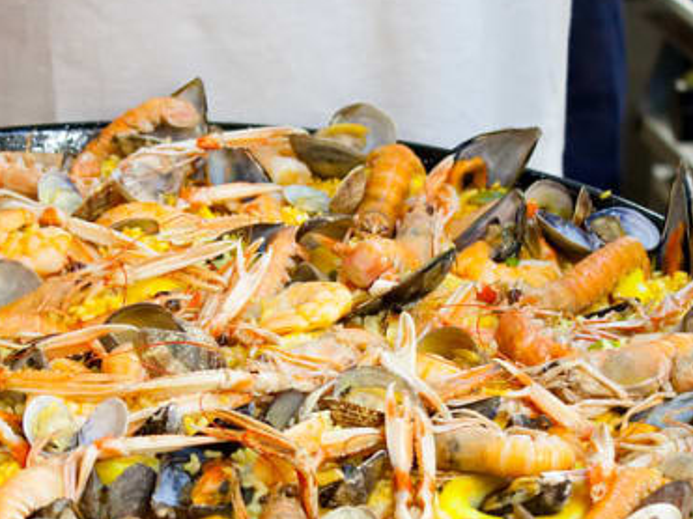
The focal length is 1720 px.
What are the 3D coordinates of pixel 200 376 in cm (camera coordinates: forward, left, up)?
(95, 8, -6)

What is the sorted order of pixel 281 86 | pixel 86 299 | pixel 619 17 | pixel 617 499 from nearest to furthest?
1. pixel 617 499
2. pixel 86 299
3. pixel 281 86
4. pixel 619 17

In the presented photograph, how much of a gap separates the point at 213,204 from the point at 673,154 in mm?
1092

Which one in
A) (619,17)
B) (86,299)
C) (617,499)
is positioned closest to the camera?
(617,499)

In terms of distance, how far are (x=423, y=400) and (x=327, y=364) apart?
7cm

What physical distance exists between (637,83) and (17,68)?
5.65 ft

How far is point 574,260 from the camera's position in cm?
119

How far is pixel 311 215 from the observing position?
1246 millimetres

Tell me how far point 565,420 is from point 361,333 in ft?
0.48

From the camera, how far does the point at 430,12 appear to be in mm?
1530

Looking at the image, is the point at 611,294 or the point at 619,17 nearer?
the point at 611,294

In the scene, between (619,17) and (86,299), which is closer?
(86,299)

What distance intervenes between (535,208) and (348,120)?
8.0 inches

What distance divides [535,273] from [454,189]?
117 mm

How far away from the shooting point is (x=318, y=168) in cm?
131

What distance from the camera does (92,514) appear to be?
85 centimetres

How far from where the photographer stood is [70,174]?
129cm

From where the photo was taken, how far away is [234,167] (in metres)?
1.27

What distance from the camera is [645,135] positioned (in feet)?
7.58

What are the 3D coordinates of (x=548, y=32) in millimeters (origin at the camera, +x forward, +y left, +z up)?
(1606, -182, 206)

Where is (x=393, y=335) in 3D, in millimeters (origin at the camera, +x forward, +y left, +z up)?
(1036, -28, -45)

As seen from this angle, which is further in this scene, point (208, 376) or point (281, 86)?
point (281, 86)

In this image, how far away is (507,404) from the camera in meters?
0.96
